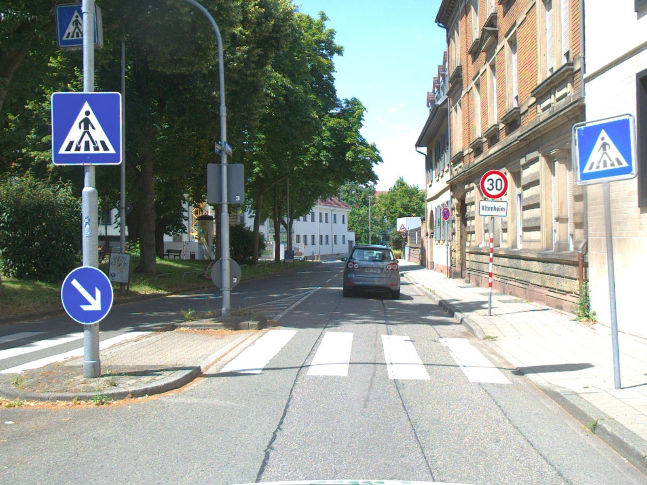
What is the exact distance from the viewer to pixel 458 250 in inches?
1168

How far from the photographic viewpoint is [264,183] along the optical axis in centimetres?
4442

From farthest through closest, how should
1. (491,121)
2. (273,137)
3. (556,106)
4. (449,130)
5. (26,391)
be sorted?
(273,137) → (449,130) → (491,121) → (556,106) → (26,391)

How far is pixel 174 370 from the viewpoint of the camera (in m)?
7.41

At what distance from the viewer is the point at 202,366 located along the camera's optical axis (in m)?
8.26

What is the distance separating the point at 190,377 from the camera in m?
7.33

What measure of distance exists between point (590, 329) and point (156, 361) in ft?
25.1

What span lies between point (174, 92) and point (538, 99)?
1294cm

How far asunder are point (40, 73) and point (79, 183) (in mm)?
9940

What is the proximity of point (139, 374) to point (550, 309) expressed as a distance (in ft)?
33.5

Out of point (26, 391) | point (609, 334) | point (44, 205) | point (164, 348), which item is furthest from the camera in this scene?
point (44, 205)

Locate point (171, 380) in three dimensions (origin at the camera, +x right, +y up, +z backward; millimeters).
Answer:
(-1613, -1401, -6956)

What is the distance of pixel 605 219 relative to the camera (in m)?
11.8

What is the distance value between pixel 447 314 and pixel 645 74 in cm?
728

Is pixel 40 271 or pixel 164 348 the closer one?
pixel 164 348

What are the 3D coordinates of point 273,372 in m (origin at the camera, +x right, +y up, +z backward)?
(-0.62, -1.53, -8.11)

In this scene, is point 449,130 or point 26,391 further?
point 449,130

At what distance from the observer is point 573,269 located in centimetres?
1362

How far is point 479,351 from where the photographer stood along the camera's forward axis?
10260 millimetres

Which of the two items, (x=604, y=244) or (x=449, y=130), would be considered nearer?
(x=604, y=244)

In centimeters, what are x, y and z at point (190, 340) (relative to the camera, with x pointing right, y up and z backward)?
(-219, -155, -1078)

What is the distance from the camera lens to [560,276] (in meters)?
14.6

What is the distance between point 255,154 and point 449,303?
97.7 ft
